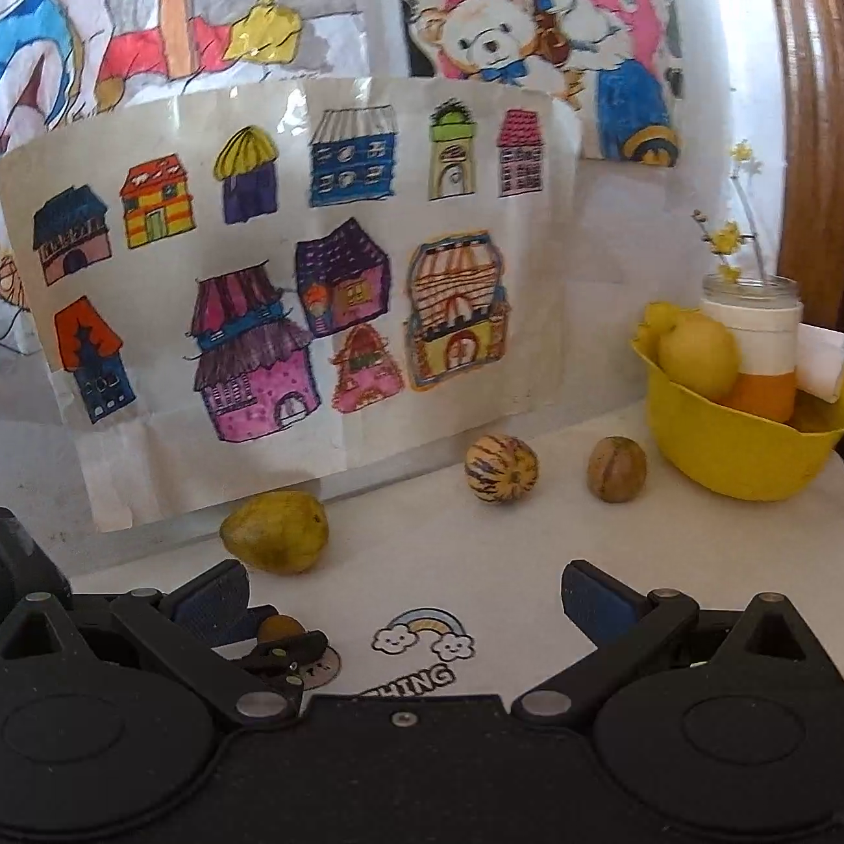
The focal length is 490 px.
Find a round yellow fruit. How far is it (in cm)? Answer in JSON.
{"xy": [278, 532], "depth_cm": 28.9}
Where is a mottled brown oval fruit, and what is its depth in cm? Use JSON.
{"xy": [617, 467], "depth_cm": 32.7}
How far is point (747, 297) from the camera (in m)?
0.265
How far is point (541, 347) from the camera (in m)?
0.366
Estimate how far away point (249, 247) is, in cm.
25.0
